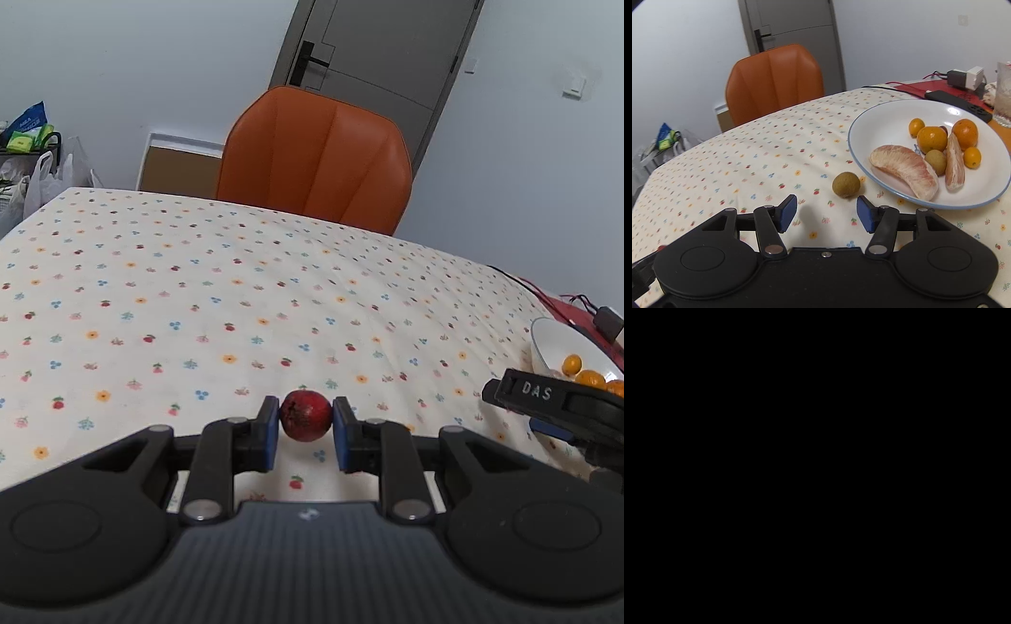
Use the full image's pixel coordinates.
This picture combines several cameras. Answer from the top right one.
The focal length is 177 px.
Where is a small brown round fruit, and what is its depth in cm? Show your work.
Location: (845, 185)
Edge pixels: (831, 185), (860, 185)
Size in pixels = 860 - 831 = 29 px
Actual size: about 2.9 cm
Distance from the camera = focal length * actual size / size in pixels = 177 * 2.9 / 29 = 17.7 cm
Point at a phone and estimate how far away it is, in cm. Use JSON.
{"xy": [956, 102], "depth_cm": 30.1}
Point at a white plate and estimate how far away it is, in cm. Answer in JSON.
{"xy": [869, 123], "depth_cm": 23.2}
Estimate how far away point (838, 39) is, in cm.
153.3
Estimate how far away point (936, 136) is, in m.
0.17
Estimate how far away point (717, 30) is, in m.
1.09
